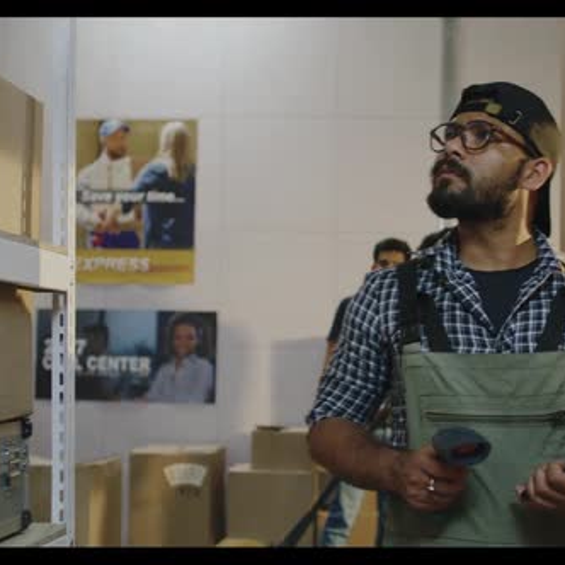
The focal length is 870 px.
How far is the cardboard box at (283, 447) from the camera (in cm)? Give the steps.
Endpoints: (251, 462), (315, 464)
Real size ≈ 29.5 cm
Apparent size = √((315 - 251)² + (464 - 462)²) = 64 px
Depth = focal length · real size / apparent size = 870 · 29.5 / 64 = 401.0 cm
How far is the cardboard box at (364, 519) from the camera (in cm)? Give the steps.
Endpoints: (373, 491), (360, 547)
Real size ≈ 24.2 cm
Apparent size = √((373 - 360)² + (547 - 491)²) = 57 px
Depth = focal length · real size / apparent size = 870 · 24.2 / 57 = 369.4 cm
